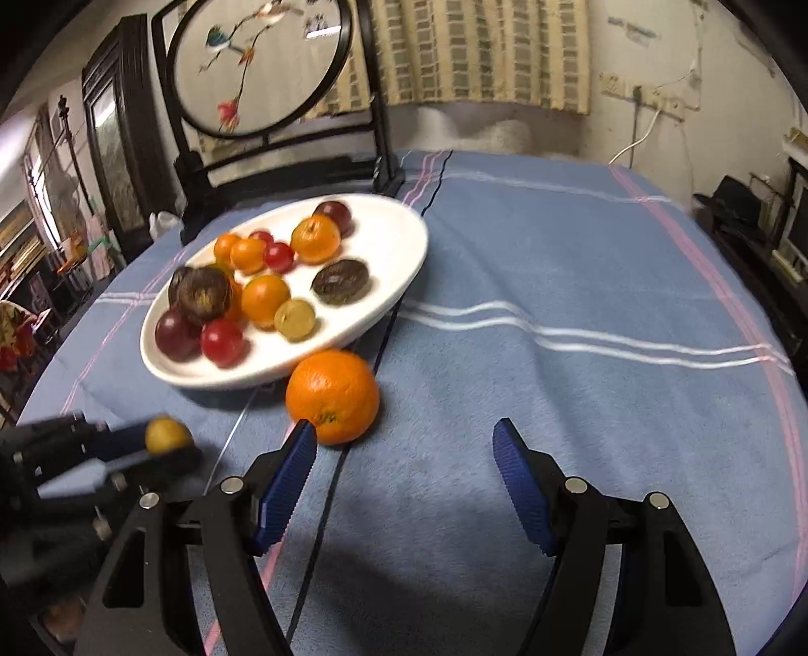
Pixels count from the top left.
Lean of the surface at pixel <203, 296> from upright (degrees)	40
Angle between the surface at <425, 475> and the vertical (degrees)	90
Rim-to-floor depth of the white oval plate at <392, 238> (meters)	0.032
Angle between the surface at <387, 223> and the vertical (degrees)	47
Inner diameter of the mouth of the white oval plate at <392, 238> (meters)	0.244
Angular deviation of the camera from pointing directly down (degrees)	46
